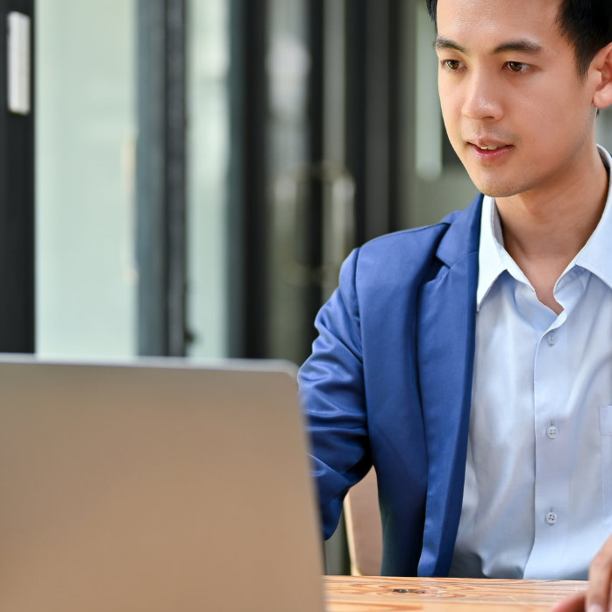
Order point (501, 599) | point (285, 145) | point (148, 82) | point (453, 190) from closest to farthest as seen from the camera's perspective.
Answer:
point (501, 599), point (148, 82), point (285, 145), point (453, 190)

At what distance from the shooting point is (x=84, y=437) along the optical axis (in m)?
0.83

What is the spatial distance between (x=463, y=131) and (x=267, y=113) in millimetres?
2183

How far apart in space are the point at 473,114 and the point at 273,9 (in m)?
2.37

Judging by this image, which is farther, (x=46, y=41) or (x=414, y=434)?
(x=46, y=41)

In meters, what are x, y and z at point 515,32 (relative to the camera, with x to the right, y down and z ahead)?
(0.24, -0.31, 1.38)

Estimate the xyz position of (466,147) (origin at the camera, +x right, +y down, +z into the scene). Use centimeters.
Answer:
(18, -18, 140)

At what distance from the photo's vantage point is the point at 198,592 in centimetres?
82

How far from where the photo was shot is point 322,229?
468cm

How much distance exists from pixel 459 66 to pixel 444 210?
4.64 m

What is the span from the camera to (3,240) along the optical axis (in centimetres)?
180

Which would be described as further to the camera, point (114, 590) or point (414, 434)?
point (414, 434)

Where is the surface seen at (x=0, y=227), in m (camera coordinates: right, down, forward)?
(-0.44, -0.11, 1.79)

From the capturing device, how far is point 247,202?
135 inches

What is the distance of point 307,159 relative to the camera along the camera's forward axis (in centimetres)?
428

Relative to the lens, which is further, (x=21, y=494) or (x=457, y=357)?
(x=457, y=357)

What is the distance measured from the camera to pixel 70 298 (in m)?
2.30

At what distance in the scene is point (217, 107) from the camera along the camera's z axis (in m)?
3.23

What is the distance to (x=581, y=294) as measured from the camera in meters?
1.44

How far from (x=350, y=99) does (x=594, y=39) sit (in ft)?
13.8

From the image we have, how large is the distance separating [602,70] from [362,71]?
436 cm

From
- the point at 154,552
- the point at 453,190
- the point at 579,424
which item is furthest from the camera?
the point at 453,190

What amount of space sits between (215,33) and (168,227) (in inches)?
26.1
